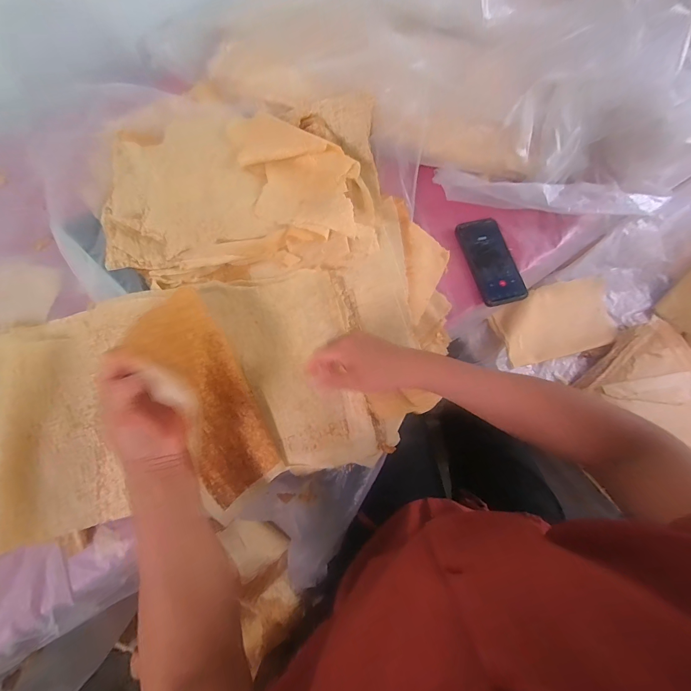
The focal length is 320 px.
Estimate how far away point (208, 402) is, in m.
0.380
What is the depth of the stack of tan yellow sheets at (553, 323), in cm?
66.0
